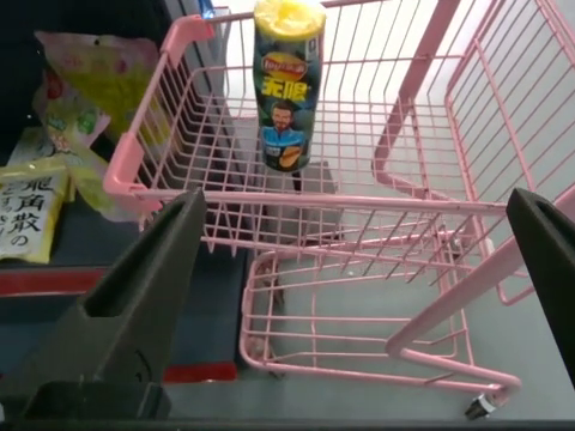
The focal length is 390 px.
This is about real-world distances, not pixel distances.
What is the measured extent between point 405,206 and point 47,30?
57.1 centimetres

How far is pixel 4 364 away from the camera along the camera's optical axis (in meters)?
0.885

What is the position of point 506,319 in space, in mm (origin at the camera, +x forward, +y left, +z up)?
(967, -566, -269)

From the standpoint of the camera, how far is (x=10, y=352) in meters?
0.904

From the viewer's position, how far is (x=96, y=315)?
3.25 inches

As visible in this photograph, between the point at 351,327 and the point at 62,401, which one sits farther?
the point at 351,327

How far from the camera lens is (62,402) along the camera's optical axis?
0.211 ft

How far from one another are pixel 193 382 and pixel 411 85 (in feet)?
2.538

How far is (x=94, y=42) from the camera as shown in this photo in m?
0.559

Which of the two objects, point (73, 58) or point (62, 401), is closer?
point (62, 401)

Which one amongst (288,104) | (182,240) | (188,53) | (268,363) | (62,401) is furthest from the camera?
(268,363)

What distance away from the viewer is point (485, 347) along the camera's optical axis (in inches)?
36.84

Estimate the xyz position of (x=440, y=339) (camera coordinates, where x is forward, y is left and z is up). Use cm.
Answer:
(93.2, -37.4, -30.5)

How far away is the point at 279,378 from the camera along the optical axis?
36.49 inches

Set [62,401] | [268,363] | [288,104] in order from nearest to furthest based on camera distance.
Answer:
1. [62,401]
2. [288,104]
3. [268,363]

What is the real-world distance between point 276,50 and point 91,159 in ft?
0.920

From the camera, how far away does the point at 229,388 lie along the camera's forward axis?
0.927 meters

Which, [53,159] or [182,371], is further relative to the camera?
[182,371]

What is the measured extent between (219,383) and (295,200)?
0.749 meters

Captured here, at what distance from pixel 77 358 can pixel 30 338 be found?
1.025 metres

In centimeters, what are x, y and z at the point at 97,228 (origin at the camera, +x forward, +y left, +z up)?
(61.1, 28.2, -1.9)

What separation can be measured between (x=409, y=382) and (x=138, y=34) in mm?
825

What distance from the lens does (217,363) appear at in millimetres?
836
